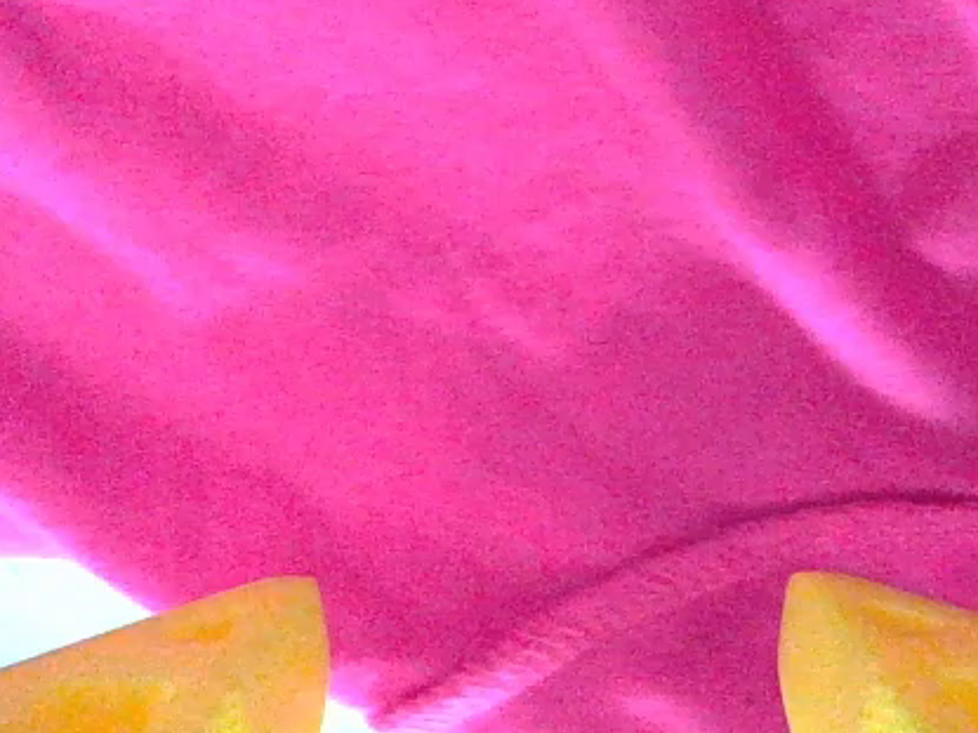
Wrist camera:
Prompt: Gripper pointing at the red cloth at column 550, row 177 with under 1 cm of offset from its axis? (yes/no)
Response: No.

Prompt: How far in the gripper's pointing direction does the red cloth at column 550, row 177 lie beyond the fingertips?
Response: 3.7 cm.

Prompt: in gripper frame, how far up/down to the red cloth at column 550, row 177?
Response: 3.4 cm up.

